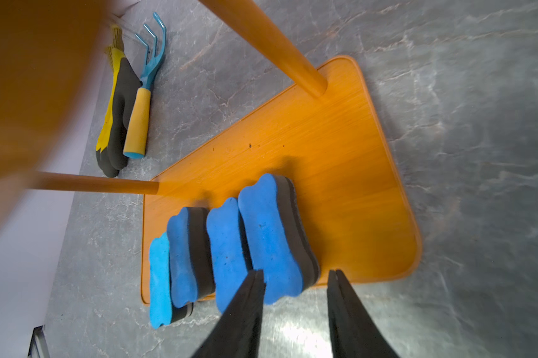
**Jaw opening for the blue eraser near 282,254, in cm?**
3.7 cm, roughly.

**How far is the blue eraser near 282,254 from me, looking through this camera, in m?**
Close to 0.122 m.

